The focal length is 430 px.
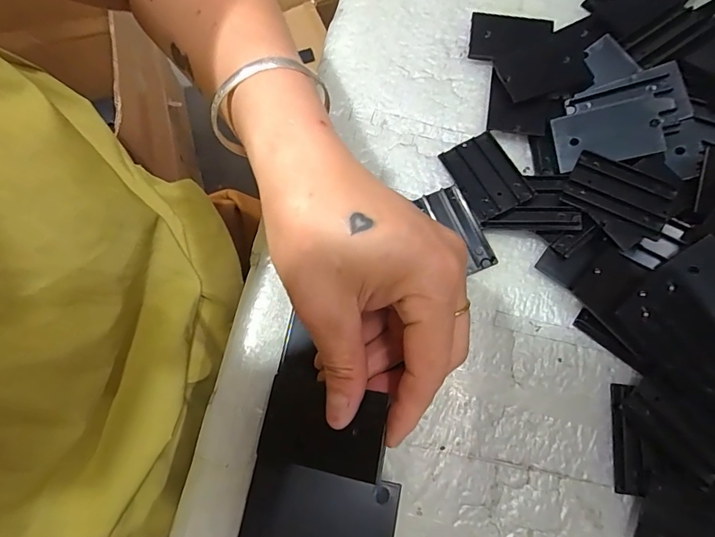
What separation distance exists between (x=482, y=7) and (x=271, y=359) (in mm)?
277

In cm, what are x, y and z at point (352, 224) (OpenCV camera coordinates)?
(-0.2, -1.6, 15.7)

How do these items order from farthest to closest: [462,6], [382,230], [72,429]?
1. [462,6]
2. [72,429]
3. [382,230]

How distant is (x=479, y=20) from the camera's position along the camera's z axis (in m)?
0.30

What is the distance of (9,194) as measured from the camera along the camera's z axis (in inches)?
6.13

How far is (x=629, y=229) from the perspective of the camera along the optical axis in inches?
9.32

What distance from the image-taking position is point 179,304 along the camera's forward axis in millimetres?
289

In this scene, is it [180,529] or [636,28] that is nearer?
[180,529]

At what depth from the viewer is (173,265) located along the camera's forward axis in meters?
0.29

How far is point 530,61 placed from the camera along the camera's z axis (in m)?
0.28

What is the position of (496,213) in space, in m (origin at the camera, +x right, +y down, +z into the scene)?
(0.081, -0.032, 0.251)

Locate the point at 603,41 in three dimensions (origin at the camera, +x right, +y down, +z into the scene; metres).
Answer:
(0.157, -0.145, 0.275)

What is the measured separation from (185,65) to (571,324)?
0.26 metres

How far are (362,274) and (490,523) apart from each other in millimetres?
157

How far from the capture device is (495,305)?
250 mm

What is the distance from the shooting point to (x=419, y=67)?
0.958 feet

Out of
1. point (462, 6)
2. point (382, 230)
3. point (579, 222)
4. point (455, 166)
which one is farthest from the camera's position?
point (462, 6)

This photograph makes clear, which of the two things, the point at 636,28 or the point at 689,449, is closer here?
the point at 689,449

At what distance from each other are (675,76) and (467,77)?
11.9 centimetres

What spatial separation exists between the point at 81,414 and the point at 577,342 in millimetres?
262

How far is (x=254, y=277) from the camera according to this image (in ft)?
0.84

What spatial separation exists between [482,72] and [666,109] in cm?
11.1

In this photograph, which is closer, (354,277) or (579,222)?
(354,277)
